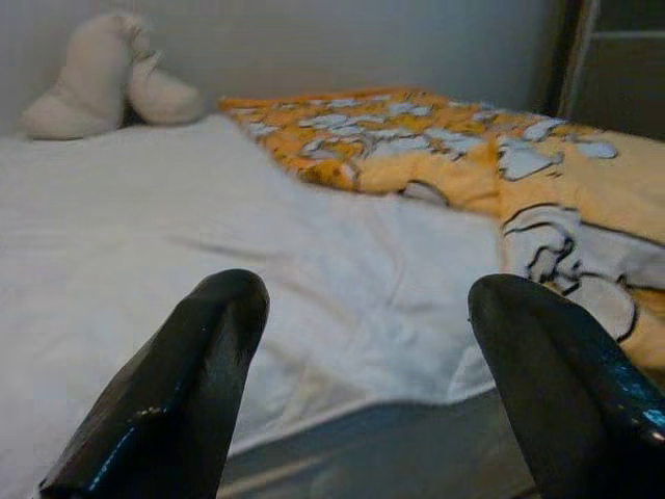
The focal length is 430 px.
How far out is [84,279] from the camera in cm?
47.5

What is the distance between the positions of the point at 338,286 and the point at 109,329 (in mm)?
229

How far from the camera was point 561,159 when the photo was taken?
0.765 metres

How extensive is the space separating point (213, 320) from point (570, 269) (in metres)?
0.489

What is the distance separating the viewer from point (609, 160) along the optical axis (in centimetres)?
78.0

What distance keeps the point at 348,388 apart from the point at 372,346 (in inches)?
2.02

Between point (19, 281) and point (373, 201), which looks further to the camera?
point (373, 201)

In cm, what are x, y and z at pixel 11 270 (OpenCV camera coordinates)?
(-38.1, 2.3, 49.2)

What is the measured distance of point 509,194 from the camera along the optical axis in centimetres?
57.5

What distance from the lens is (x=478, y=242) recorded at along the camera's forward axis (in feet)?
1.766

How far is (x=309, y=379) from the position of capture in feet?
1.208

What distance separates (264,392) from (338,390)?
0.063 meters

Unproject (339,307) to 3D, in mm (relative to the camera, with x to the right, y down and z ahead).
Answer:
(3, 58, 434)

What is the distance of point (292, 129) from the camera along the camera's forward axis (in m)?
1.072

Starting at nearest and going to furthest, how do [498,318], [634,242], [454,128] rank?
[498,318] → [634,242] → [454,128]

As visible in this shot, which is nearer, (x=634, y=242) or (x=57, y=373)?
(x=57, y=373)

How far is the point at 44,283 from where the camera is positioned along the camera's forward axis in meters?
0.467

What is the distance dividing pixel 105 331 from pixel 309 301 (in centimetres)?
19.6

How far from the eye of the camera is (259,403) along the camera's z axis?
356 mm

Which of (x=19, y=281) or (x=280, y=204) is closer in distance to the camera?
(x=19, y=281)

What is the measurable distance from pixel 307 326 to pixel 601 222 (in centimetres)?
37.9

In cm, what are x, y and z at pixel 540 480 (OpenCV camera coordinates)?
(3.6, 4.1, 7.4)

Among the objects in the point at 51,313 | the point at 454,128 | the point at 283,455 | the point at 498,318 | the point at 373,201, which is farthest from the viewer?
the point at 454,128
